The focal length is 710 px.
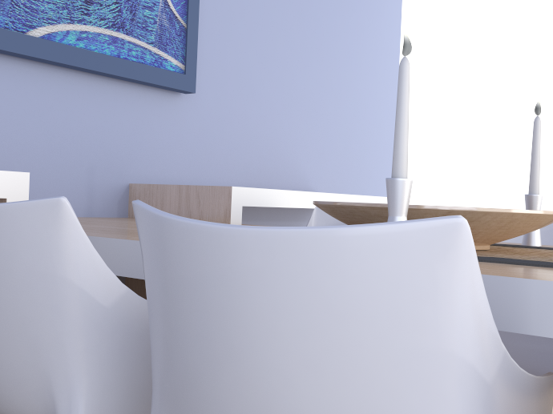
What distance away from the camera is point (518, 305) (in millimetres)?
879

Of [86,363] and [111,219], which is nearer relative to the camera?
[86,363]

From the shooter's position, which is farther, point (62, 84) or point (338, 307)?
point (62, 84)

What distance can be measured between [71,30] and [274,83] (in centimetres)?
122

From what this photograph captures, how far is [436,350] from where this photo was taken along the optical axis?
0.70 m

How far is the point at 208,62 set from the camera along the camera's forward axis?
2831mm

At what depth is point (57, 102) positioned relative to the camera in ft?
7.28

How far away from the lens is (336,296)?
0.70 m

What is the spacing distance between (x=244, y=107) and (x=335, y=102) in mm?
785

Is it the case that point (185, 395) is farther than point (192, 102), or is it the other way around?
point (192, 102)

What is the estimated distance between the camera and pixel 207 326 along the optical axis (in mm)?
793

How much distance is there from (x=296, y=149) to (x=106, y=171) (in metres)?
1.20

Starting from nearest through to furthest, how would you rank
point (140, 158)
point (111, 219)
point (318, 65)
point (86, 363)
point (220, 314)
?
point (220, 314)
point (86, 363)
point (111, 219)
point (140, 158)
point (318, 65)

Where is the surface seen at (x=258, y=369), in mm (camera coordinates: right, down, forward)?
(-19, 173, 757)

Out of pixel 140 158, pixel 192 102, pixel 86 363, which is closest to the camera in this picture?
pixel 86 363

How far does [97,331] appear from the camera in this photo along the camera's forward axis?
1050mm

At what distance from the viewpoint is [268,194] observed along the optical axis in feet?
7.91

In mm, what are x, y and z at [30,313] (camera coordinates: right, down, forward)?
(-362, 157, 1028)

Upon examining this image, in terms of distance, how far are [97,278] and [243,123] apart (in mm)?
2049

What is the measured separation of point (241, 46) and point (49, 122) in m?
1.07

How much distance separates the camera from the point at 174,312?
84 centimetres

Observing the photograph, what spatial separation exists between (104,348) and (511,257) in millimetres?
695

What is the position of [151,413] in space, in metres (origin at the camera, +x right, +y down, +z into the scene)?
(-0.17, 0.28, 0.94)
